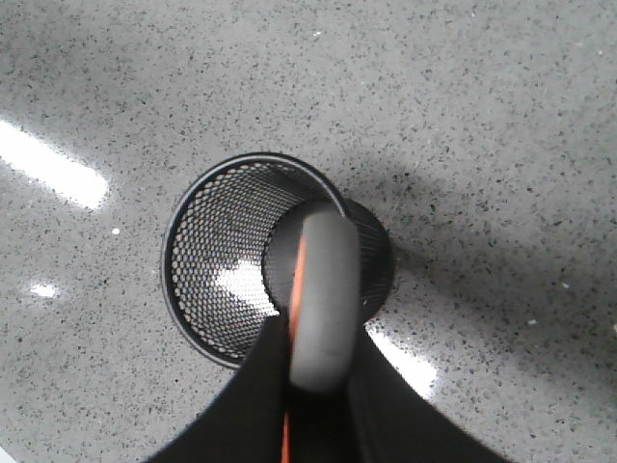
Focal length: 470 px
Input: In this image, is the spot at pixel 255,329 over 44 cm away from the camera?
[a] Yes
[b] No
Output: b
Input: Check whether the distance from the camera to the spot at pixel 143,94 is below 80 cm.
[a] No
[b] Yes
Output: b
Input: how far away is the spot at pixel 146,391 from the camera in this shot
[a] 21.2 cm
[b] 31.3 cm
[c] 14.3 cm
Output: b
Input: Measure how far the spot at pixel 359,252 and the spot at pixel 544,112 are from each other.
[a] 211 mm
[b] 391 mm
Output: a
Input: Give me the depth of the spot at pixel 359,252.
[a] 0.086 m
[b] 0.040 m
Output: a
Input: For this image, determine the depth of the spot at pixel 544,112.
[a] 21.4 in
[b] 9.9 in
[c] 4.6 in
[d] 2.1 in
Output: b
